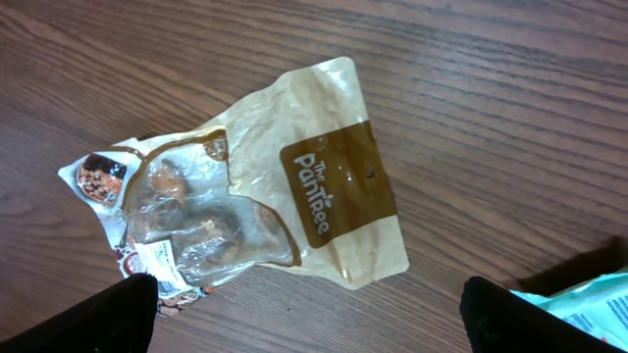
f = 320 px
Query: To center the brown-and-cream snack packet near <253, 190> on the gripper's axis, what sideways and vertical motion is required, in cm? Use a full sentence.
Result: The in-plane displacement from the gripper axis to the brown-and-cream snack packet near <253, 190> amounts to 3.9 cm to the left and 2.7 cm down.
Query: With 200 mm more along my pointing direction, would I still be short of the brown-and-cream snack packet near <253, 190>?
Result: no
